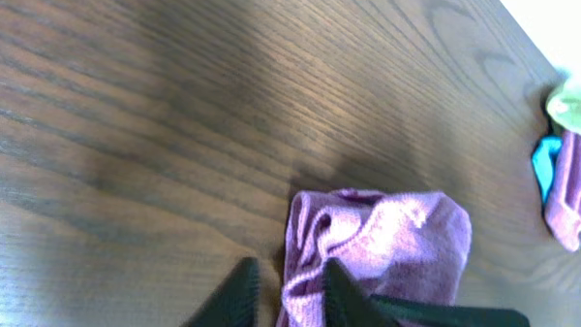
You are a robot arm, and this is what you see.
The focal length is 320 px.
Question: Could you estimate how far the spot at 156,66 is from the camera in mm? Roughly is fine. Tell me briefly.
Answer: Maybe 153 millimeters.

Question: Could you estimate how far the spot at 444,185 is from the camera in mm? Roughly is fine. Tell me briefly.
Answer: Maybe 303 millimeters.

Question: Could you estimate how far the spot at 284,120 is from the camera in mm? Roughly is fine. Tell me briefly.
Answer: Maybe 197 millimeters.

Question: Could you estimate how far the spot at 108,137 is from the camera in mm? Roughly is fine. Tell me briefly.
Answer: Maybe 140 millimeters.

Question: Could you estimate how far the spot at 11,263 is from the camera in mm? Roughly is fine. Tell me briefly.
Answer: Maybe 120 millimeters.

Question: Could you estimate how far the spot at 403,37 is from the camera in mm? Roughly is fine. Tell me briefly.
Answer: Maybe 274 millimeters.

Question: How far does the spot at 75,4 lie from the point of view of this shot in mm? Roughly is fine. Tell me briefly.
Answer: About 134 millimeters.

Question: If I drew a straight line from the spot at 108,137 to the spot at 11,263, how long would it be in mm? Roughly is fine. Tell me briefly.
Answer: Approximately 60 millimeters.

